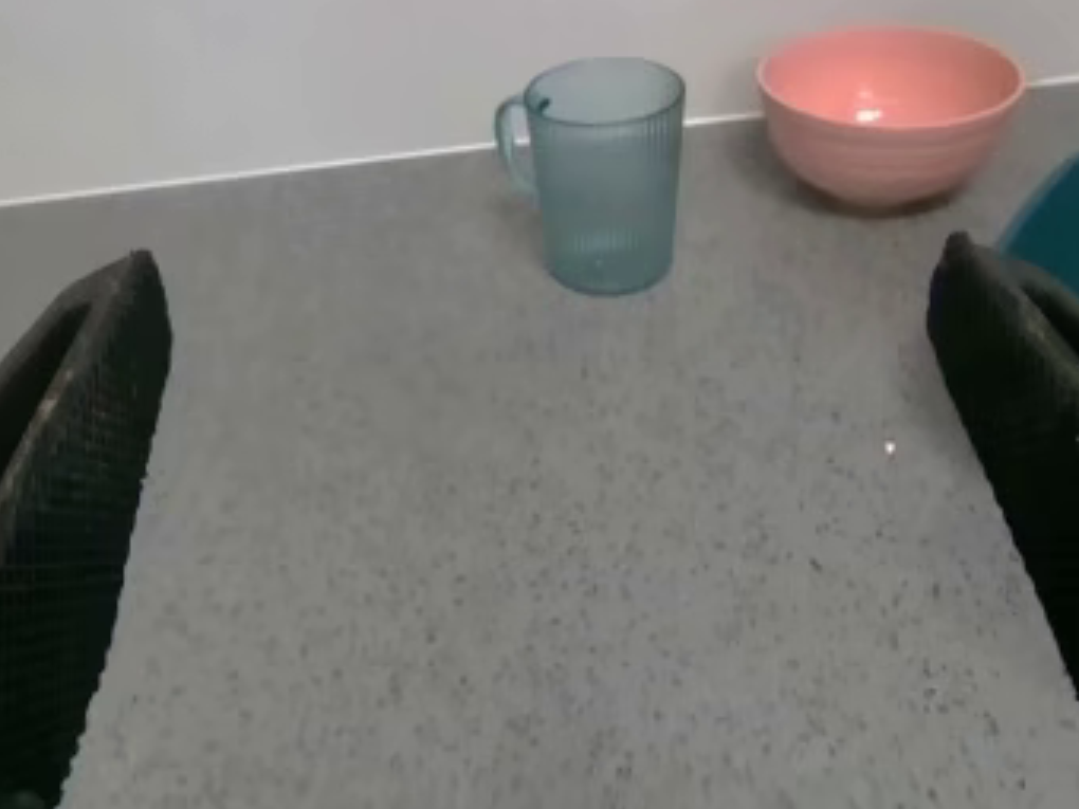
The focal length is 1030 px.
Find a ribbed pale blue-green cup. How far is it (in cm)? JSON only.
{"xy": [595, 169], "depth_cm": 52.9}
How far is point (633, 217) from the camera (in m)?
0.55
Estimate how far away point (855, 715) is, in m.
0.36
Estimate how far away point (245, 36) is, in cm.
69.7
